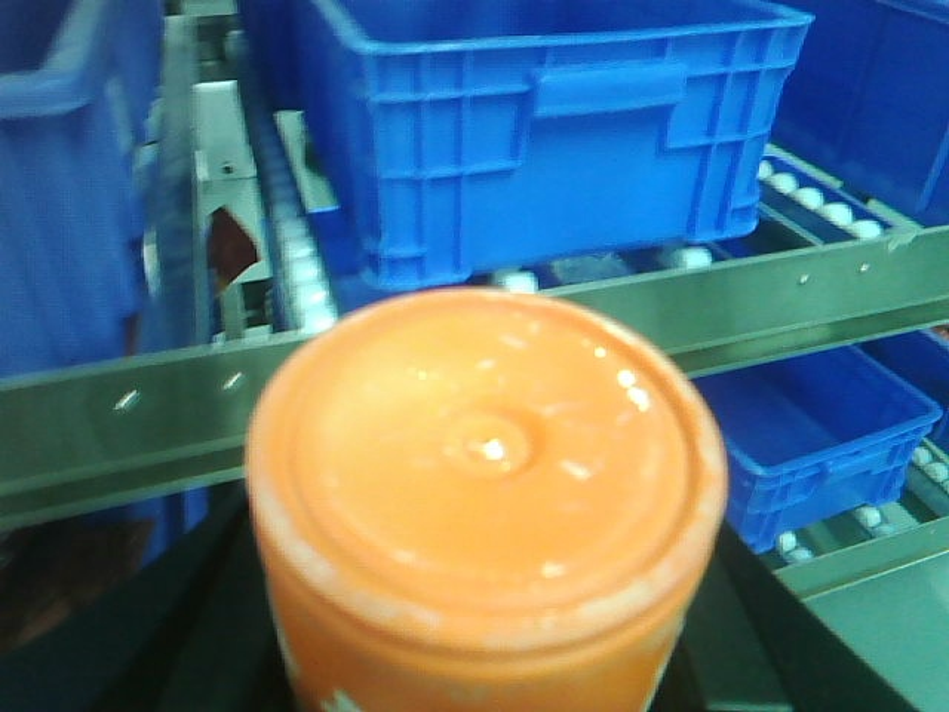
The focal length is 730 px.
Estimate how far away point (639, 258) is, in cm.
62.5
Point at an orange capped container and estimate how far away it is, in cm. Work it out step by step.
Location: (488, 473)
Edge pixels: (249, 499), (724, 499)
Size in the image = 724 - 249 = 475 px
Real size ≈ 5.1 cm
Distance from the camera = focal length · real size / size in the image = 730 · 5.1 / 475 = 7.8 cm
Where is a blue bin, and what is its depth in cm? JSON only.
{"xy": [549, 134], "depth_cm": 50.6}
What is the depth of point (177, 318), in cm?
47.8
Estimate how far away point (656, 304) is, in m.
0.53
